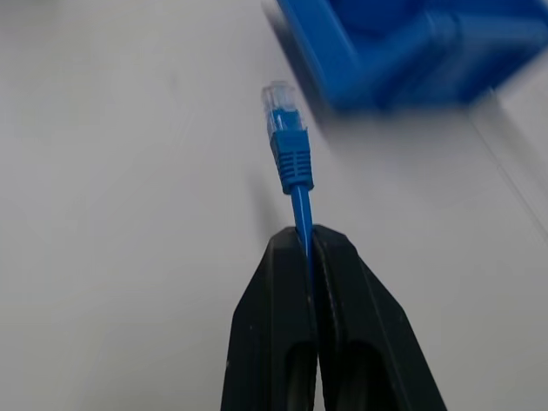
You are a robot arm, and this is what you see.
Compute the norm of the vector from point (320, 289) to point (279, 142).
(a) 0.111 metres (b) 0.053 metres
b
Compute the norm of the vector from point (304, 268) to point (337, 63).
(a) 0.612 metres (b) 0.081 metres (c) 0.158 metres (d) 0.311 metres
c
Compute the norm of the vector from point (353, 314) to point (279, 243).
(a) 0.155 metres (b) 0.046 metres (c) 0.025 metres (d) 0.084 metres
c
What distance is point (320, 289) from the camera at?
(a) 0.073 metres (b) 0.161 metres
a
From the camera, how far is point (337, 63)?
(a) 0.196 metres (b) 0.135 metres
a
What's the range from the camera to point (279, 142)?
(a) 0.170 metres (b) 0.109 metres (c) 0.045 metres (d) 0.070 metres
b
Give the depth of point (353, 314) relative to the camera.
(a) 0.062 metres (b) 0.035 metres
a
